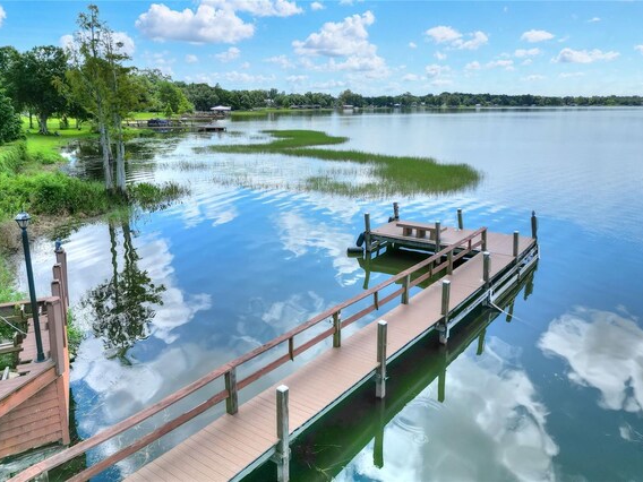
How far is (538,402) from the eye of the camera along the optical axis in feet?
32.7

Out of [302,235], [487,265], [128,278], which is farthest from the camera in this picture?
[302,235]

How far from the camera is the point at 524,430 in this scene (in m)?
9.16

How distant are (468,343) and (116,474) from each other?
8798 mm

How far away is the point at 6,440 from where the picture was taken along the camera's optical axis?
7160 mm

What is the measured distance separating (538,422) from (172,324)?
30.5 ft

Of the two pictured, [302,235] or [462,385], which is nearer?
[462,385]

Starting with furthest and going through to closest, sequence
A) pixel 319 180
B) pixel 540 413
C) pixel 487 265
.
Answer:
pixel 319 180 > pixel 487 265 > pixel 540 413

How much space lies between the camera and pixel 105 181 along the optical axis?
29.2 meters

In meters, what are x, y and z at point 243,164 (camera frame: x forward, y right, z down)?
(41.16, -6.59, -6.53)

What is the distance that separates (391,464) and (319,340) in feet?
8.86

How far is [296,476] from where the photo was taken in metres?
8.01

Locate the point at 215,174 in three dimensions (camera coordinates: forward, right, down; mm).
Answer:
(36724, -8024, -5039)

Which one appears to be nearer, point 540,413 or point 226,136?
point 540,413

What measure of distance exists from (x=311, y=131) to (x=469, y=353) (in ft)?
203

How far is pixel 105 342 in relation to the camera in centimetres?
1228

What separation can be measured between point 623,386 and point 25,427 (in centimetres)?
1155

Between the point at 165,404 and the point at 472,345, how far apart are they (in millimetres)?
8604

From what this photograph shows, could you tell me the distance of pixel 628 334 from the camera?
12578 millimetres

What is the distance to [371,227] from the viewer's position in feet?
71.4

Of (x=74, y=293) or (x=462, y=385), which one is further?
(x=74, y=293)

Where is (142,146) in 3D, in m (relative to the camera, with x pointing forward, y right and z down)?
(58.08, -21.45, -11.33)

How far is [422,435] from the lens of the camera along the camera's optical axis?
919 centimetres
